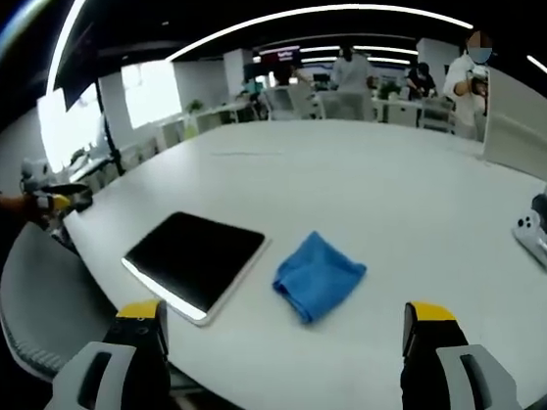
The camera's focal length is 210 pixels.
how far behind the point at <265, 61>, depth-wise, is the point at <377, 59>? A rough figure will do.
1.6 m

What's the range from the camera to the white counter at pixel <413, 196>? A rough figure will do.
0.3 m

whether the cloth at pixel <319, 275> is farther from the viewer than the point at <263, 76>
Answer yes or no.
no

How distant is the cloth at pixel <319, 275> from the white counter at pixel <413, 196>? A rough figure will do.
0.3 m

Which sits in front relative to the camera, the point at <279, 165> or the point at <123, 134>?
the point at <279, 165>

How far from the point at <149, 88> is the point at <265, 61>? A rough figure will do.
3.5 m

